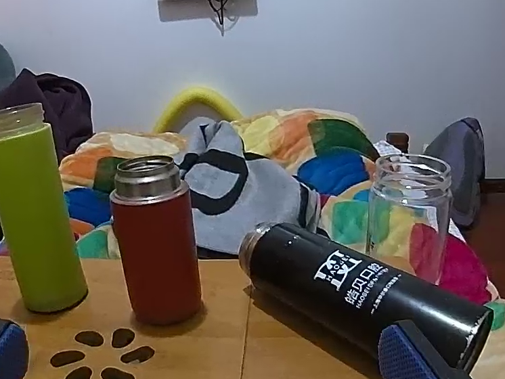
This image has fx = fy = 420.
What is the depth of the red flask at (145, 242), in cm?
31.8
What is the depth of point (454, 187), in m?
1.528
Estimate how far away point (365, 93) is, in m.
1.724
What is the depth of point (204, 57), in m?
1.759
